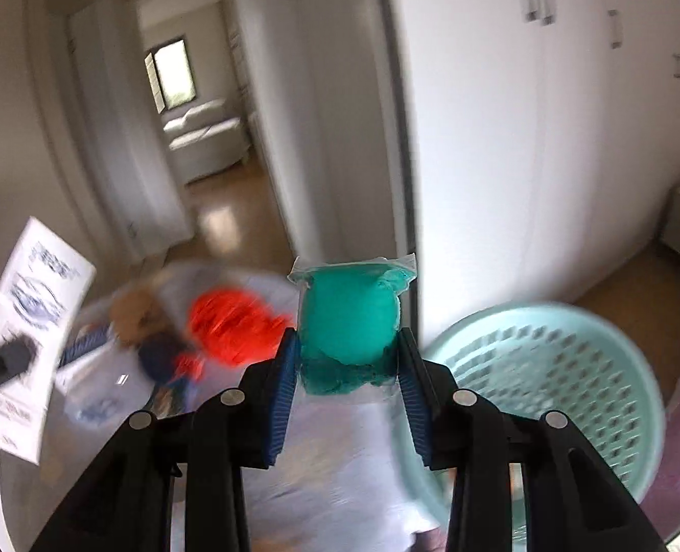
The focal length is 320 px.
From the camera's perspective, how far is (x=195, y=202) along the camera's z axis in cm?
279.7

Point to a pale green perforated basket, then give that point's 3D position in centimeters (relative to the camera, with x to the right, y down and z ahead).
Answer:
(555, 381), at (26.1, 13.2, 30.3)

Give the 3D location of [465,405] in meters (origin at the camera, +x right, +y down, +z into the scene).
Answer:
(0.033, 0.034, 0.074)

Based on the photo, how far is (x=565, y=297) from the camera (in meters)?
0.982

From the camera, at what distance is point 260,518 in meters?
0.178

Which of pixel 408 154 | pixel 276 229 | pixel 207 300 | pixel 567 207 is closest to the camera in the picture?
pixel 207 300

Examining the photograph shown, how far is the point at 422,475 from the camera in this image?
19.8 cm

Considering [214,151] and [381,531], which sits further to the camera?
[214,151]

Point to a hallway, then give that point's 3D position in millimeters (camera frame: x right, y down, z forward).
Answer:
[235, 216], at (-830, -465, 2381)

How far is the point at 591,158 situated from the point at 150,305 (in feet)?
3.338

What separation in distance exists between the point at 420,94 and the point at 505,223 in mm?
371

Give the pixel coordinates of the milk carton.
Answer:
(29,319)

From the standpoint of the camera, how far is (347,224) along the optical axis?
1.025 meters

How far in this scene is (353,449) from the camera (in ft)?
0.700

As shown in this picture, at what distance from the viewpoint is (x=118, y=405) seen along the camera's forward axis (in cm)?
22.1

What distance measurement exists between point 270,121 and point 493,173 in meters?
0.679

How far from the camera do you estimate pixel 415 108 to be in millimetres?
412

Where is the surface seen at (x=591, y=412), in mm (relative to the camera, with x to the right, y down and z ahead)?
(287, 163, 251)

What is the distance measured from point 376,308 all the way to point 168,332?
0.275 meters
